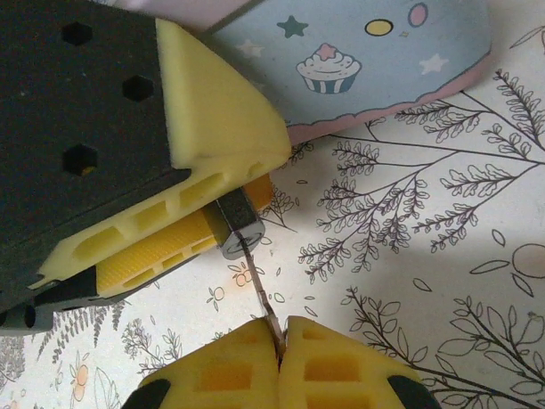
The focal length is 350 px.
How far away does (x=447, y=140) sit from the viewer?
0.109 m

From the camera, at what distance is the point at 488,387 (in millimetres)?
84

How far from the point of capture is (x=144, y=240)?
99mm

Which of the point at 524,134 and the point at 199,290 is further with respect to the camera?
the point at 199,290

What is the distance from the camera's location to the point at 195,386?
6.2 centimetres

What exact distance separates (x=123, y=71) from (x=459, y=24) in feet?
0.261

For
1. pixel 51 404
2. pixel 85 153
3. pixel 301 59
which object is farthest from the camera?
pixel 51 404

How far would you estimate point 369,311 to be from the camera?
107 mm

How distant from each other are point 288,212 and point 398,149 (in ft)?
0.153

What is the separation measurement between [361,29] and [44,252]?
82mm

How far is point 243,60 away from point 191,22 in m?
0.017

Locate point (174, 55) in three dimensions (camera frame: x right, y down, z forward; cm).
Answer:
(-2.0, -3.1, 7.2)

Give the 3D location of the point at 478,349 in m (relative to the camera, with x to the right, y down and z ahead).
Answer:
(0.053, 0.037, 0.088)

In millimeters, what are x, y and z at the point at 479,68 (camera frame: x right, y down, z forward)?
(59, -39, 99)

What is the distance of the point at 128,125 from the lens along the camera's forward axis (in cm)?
6.5

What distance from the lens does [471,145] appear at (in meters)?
0.104

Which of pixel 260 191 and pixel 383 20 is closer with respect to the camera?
pixel 383 20

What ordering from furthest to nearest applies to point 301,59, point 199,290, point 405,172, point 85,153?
point 199,290 → point 405,172 → point 301,59 → point 85,153

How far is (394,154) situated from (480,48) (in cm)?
3.8

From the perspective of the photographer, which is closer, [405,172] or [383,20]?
[383,20]

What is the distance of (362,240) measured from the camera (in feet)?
0.378

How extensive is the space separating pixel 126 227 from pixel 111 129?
0.066 ft

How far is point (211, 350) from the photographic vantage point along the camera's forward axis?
0.074 metres
